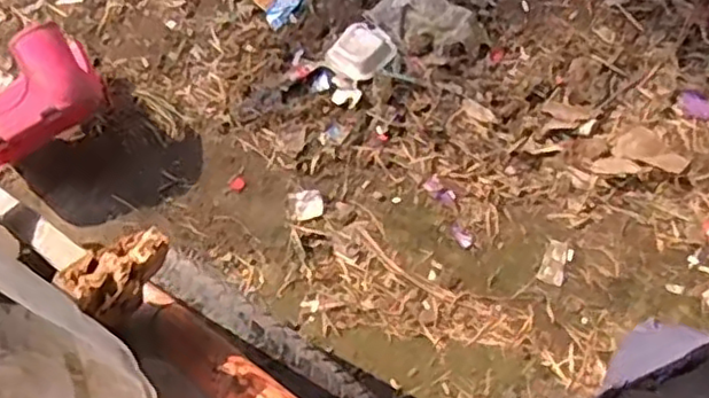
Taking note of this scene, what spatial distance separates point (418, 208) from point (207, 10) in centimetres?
71.7

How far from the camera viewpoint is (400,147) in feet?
5.410

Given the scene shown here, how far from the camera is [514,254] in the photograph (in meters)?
1.570

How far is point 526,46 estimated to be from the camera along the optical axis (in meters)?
1.719

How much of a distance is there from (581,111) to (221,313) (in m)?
1.018

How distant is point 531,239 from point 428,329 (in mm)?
300

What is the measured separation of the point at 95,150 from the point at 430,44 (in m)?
0.816

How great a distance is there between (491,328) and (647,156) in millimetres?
509

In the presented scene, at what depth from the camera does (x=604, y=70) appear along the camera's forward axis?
5.448 ft

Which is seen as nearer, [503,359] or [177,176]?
[503,359]

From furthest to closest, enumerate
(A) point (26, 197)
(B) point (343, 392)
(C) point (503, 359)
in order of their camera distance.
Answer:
(A) point (26, 197), (C) point (503, 359), (B) point (343, 392)

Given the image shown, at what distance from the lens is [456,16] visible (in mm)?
1743

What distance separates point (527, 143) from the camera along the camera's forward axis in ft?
5.350

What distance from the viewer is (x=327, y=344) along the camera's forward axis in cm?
151.3

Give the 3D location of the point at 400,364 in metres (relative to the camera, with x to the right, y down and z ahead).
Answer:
(0.094, 0.334, 1.485)

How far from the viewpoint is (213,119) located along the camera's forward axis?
1.712 meters

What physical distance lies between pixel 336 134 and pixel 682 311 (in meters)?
0.813

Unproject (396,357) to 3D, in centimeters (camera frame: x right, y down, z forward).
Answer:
(8.4, 32.1, 148.9)

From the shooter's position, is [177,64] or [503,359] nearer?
[503,359]

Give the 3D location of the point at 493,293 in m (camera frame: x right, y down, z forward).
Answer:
(0.291, 0.197, 1.543)

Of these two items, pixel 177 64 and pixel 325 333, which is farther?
pixel 177 64

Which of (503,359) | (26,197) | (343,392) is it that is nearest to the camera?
(343,392)

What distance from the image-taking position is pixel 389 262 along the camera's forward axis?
1572 millimetres
